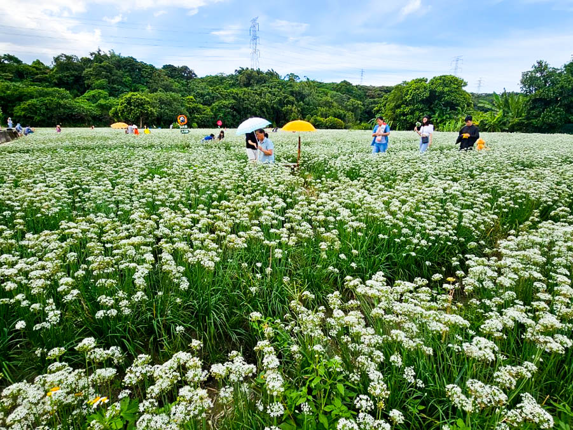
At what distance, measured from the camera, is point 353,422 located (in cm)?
204

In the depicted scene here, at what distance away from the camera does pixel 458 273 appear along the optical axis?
4327 millimetres

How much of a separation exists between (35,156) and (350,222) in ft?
48.9

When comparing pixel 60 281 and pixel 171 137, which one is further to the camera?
pixel 171 137

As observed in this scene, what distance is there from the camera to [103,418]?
2.14 m

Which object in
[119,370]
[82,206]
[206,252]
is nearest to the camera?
[119,370]

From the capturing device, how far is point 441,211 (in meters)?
6.70

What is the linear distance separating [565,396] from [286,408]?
2.54 meters

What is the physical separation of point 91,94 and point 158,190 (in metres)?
84.0

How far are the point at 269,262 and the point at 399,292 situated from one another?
6.94ft

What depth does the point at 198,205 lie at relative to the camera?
6704 millimetres

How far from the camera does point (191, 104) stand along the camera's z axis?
2771 inches

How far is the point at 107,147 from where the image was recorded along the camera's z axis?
1876 centimetres

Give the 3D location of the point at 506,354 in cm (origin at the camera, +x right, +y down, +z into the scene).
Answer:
(217, 137, 307)

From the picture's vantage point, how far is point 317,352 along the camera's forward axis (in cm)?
276

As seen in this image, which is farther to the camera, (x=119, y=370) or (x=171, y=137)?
(x=171, y=137)

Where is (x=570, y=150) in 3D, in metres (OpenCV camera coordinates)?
(15.47, -3.52, 17.01)

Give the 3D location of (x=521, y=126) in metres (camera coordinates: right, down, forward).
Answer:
(36.64, -13.77, 48.78)

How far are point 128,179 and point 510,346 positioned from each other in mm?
8920

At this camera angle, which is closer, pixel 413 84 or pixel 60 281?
pixel 60 281

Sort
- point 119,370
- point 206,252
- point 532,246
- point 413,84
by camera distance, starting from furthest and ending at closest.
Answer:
point 413,84, point 532,246, point 206,252, point 119,370

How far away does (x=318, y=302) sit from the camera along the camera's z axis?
4538 millimetres

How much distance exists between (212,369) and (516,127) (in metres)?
61.2
